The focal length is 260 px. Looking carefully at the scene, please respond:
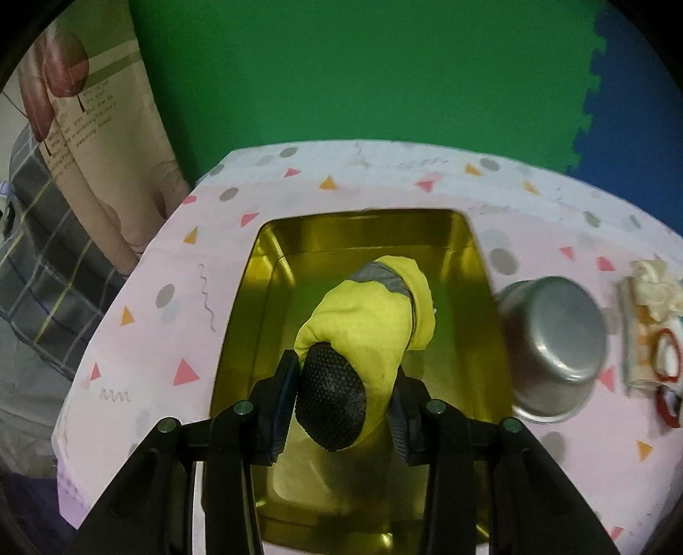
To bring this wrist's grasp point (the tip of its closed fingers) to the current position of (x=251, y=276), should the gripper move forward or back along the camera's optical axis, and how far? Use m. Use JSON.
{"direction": "forward", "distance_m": 0.064}

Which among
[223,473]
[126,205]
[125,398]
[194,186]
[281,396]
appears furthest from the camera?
[194,186]

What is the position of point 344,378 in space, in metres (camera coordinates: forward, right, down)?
(0.095, 0.002, 0.033)

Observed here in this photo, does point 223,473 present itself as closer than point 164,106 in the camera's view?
Yes

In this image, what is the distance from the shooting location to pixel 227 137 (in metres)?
0.424

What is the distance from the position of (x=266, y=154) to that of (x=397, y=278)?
1.298 feet

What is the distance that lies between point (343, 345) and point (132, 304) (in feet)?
1.011

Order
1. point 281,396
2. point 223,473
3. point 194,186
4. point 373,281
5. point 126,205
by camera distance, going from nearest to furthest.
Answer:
point 223,473
point 281,396
point 373,281
point 126,205
point 194,186

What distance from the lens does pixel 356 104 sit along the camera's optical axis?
32.3 centimetres

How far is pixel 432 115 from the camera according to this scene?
0.988 ft

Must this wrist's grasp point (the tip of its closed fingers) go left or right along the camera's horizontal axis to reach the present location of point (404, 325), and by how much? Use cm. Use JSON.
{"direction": "right", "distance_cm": 2.4}

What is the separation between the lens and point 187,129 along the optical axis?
41.9cm

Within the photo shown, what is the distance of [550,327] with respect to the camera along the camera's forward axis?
0.133 m

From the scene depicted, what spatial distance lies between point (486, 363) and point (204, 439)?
6.25 inches

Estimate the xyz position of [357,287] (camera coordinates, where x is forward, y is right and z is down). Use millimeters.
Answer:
(105, 7, -1)

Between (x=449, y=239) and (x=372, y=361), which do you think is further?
(x=449, y=239)

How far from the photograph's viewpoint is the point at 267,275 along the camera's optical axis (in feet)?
0.726

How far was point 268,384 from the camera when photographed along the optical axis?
8.9 centimetres

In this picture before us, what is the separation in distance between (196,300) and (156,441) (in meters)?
0.210

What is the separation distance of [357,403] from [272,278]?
0.531 feet

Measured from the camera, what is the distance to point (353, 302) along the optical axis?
0.333 feet

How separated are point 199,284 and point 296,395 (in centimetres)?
20.4

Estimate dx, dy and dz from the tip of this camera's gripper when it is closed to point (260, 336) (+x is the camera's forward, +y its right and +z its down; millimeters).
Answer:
(72, -64, 3)

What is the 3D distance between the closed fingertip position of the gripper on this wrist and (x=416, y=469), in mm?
97

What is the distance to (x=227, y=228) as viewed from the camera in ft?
0.966

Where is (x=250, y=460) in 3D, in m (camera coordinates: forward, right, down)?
(0.060, -0.025, 0.048)

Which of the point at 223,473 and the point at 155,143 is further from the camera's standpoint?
the point at 155,143
